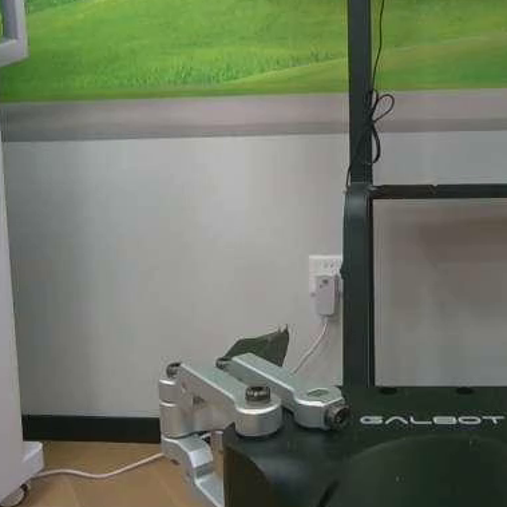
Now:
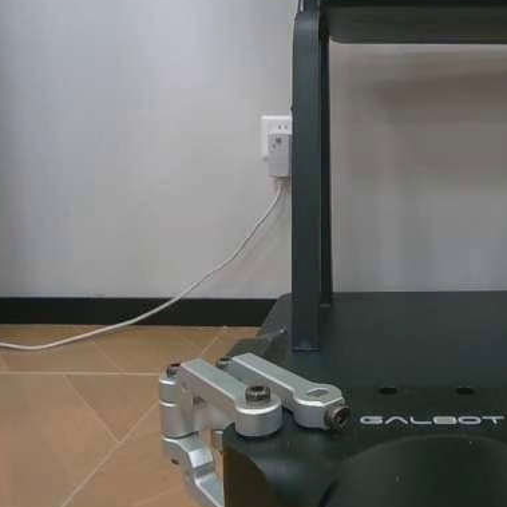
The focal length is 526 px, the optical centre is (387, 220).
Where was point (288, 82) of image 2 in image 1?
[334, 224]
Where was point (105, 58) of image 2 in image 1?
[168, 202]
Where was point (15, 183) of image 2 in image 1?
[85, 313]
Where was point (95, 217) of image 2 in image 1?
[156, 344]
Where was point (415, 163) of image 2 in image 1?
[453, 299]
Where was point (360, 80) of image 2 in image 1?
[401, 223]
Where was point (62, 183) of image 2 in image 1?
[127, 313]
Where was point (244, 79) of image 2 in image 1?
[294, 222]
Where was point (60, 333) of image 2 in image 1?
[124, 458]
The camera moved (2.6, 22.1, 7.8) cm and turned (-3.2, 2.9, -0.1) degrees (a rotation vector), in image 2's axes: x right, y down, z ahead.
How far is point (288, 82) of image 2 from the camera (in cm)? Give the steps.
Match in image 1: (334, 224)
Lens distortion: small
Corrected for the turn = (334, 224) rotated by (3.2, -2.9, 0.1) degrees = (307, 194)
Disparity in y = 194 - 82 = 112 px
Pixels from centre = 194 - 220 = -26 px
Depth = (focal length · move down - pixels from centre · move ahead) / disparity = (526 · 22.1 - (-26) · 7.8) / 112 = (11624.6 - (-202.8)) / 112 = 11827.4 / 112 = 105.6 cm
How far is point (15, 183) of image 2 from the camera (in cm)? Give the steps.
Match in image 1: (85, 313)
Lens distortion: small
Corrected for the turn = (85, 313) rotated by (3.2, -2.9, 0.1) degrees = (51, 285)
Disparity in y = 285 - 183 = 102 px
Pixels from centre = 285 - 220 = 65 px
Depth = (focal length · move down - pixels from centre · move ahead) / disparity = (526 · 22.1 - 65 · 7.8) / 102 = (11624.6 - 507) / 102 = 11117.6 / 102 = 109.0 cm
